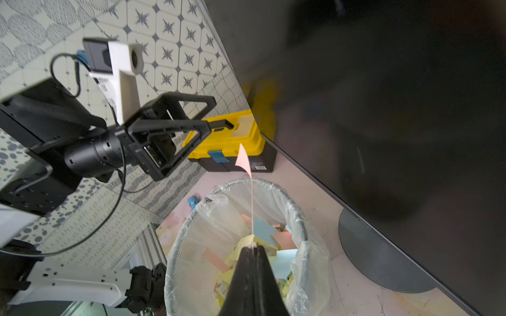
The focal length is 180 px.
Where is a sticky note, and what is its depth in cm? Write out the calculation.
Location: (280, 261)
Opposite edges: (282, 250), (284, 278)
Size in pixels = √((284 − 282)² + (278 − 250)²) = 28 px
Real size ≈ 5.3 cm
Distance = focal length × real size ÷ size in pixels = 180 × 5.3 ÷ 28 = 34.1 cm
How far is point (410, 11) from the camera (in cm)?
8.9
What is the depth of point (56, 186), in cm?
23.4
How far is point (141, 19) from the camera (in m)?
0.58
